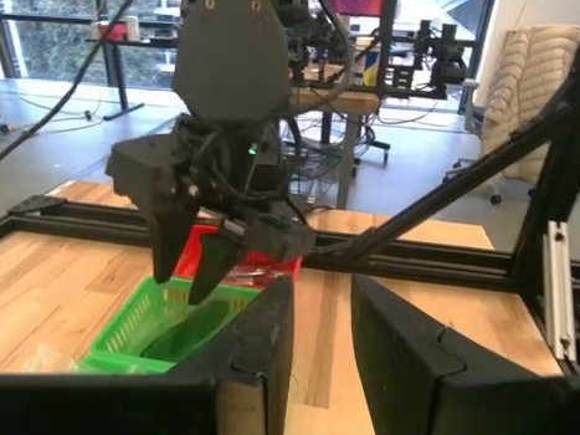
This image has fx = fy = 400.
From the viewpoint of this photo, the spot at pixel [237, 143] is 28.3 cm away.
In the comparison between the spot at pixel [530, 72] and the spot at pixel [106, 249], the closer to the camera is the spot at pixel [106, 249].
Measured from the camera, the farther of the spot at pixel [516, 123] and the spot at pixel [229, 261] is the spot at pixel [516, 123].
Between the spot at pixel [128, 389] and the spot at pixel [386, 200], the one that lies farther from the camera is the spot at pixel [386, 200].
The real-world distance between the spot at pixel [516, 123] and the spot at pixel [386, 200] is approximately 93.6 cm.
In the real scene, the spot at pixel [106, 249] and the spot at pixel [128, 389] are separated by 58.9 cm, point to point.
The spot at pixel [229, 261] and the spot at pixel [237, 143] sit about 9.0 cm from each other.
